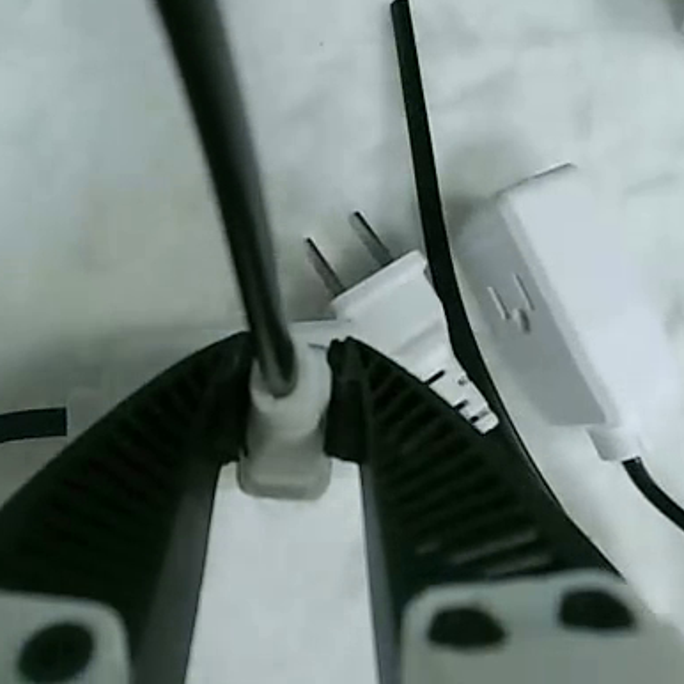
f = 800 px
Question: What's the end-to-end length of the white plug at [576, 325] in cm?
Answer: 5.3

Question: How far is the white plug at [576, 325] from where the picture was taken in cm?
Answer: 14.6

